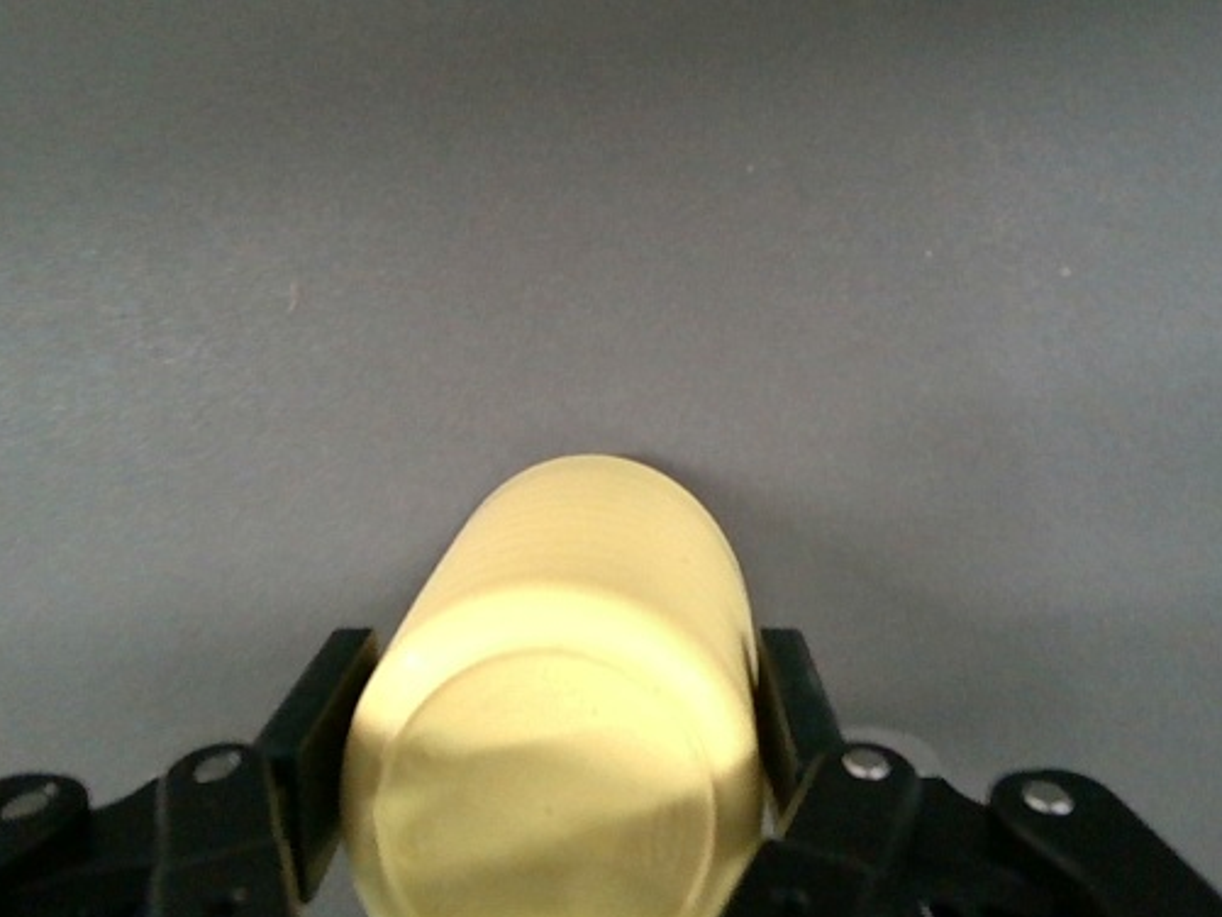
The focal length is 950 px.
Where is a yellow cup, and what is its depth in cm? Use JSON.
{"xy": [550, 764], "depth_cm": 12.7}
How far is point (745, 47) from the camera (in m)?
0.220
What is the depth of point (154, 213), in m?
0.222
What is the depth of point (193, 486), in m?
0.219
